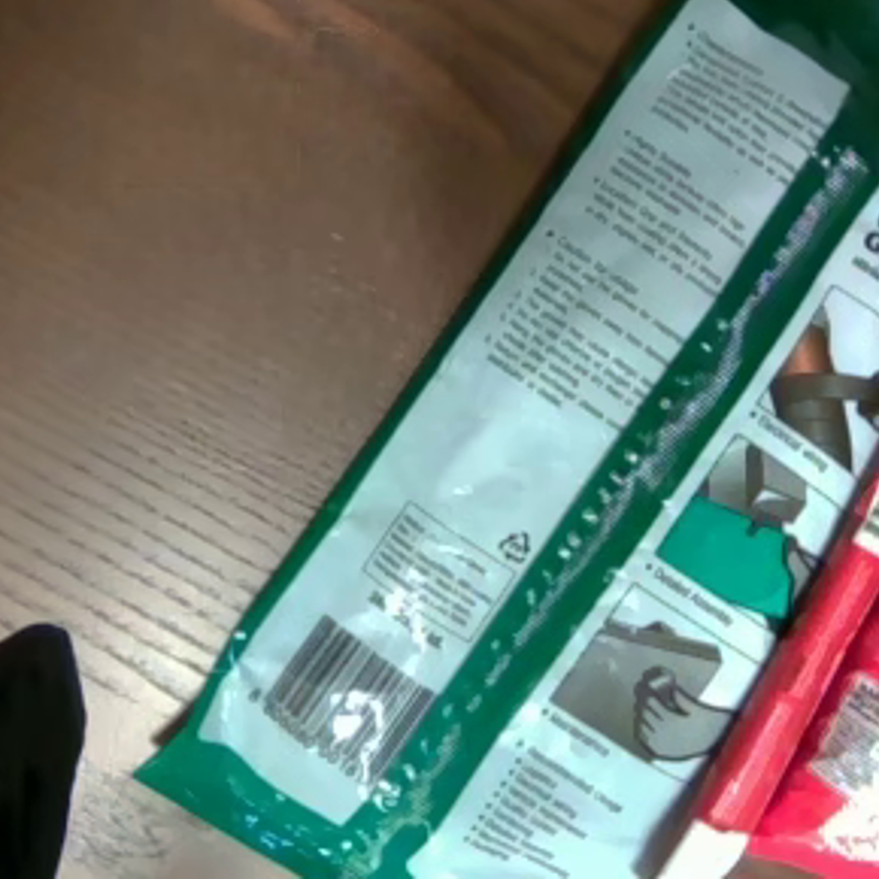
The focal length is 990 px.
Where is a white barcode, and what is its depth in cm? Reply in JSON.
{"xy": [347, 701], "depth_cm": 25.9}
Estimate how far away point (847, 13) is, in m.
0.265
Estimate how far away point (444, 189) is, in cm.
27.2
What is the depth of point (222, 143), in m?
0.267
